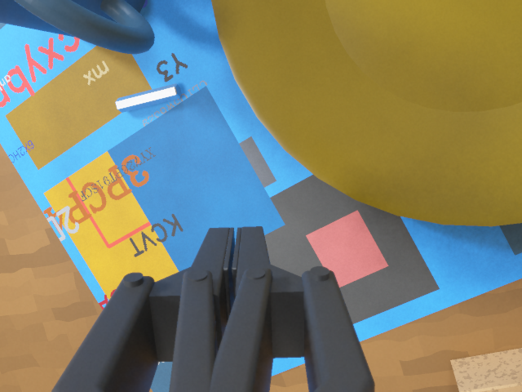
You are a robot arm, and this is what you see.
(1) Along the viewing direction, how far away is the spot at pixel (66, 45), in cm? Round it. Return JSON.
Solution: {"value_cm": 24}
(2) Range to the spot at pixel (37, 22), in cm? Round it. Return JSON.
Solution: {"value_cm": 18}
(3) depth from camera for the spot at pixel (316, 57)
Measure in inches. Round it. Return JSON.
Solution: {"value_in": 8}
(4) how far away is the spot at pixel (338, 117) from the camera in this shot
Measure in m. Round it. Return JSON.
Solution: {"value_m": 0.20}
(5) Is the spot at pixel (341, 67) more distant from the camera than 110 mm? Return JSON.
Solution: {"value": true}
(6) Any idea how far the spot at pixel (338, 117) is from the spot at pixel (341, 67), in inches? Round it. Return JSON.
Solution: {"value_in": 1}
